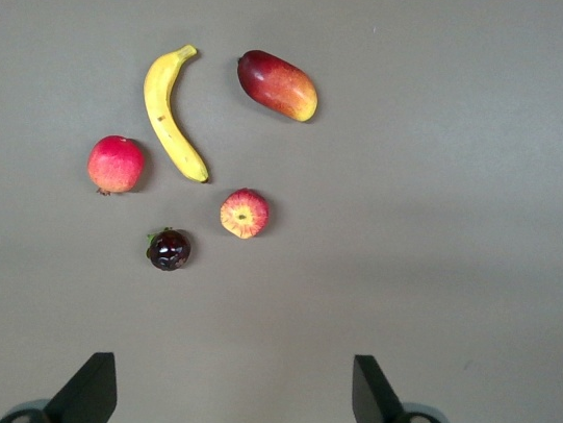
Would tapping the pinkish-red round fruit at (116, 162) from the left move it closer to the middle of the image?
yes
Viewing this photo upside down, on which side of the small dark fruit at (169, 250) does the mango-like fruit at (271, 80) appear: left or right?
left
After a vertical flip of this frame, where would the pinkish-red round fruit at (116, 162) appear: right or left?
left
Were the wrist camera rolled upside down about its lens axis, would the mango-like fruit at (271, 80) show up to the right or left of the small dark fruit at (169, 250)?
left
